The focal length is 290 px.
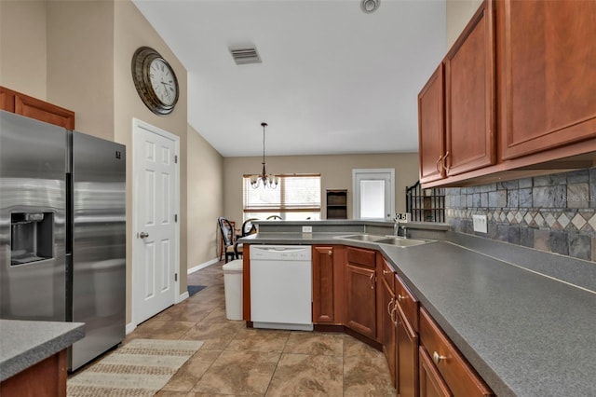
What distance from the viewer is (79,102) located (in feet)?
8.61

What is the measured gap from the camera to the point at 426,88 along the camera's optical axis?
1.94 m

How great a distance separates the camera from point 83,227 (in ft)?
6.68

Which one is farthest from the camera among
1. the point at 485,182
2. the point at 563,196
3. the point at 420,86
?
the point at 420,86

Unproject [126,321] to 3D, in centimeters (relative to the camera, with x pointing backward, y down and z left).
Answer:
(-258, 111, 155)

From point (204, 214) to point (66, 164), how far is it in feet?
13.3

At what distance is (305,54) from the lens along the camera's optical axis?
346cm

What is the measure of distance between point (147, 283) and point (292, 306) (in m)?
1.54

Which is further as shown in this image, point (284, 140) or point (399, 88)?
point (284, 140)

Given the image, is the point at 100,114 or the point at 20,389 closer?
the point at 20,389

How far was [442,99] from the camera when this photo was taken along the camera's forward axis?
164 cm

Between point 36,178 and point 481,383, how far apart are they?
2.30m

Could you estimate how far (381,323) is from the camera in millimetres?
2156

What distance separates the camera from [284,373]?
6.61 ft

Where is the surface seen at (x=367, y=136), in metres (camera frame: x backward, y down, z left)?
(-5.82, -1.26, -1.41)

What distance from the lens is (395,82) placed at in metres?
3.96

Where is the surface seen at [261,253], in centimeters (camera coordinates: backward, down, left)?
(-267, 51, 34)

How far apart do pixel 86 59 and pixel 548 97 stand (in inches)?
132

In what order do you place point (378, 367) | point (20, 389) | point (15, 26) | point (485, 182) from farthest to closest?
point (15, 26) > point (378, 367) > point (485, 182) > point (20, 389)

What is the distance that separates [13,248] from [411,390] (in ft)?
7.49

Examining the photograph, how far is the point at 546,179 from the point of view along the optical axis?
1.23 meters

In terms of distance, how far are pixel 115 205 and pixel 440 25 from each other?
353 cm

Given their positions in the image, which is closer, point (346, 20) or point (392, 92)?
point (346, 20)
